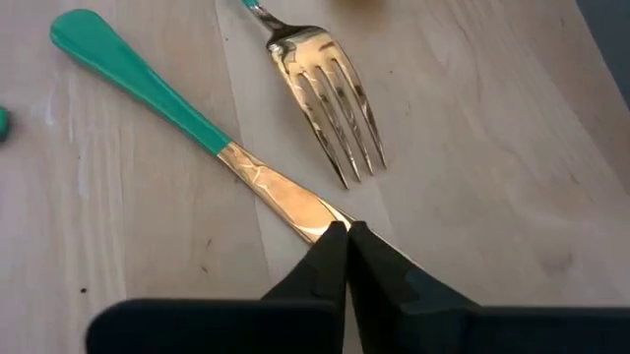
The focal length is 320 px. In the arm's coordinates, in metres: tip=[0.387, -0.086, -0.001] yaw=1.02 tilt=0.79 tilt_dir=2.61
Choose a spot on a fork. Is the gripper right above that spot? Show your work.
Fork: at (307, 53)
Spot straight below the gripper: (346, 236)
Error right in the image: about -0.014 m
Error up in the image: about 0.078 m
Image right, in the arm's axes = (cos(yaw), sin(yaw)) = (cos(1.02), sin(1.02)) = (0.523, 0.852)
Image up, in the arm's axes = (-sin(yaw), cos(yaw)) = (-0.852, 0.523)
Move = error right * image right + error up * image up = -0.014 * (0.523, 0.852) + 0.078 * (-0.852, 0.523) = (-0.074, 0.029) m
Goal = tip + move = (0.387, -0.086) + (-0.074, 0.029) = (0.313, -0.057) m
Distance to move = sqrt((-0.074)^2 + 0.029^2) = 0.079 m
Lined up (within 0.02 m)? 0.079 >= 0.02, so no
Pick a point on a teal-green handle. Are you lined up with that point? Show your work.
Teal-green handle: at (84, 35)
Spot straight below the gripper: (346, 236)
Error right in the image: about -0.115 m
Error up in the image: about 0.089 m
Image right, in the arm's axes = (cos(yaw), sin(yaw)) = (cos(1.02), sin(1.02)) = (0.523, 0.852)
Image up, in the arm's axes = (-sin(yaw), cos(yaw)) = (-0.852, 0.523)
Move = error right * image right + error up * image up = -0.115 * (0.523, 0.852) + 0.089 * (-0.852, 0.523) = (-0.136, -0.051) m
Goal = tip + move = (0.387, -0.086) + (-0.136, -0.051) = (0.251, -0.137) m
Distance to move = sqrt((-0.136)^2 + (-0.051)^2) = 0.145 m
Lined up (within 0.02 m)? 0.145 >= 0.02, so no
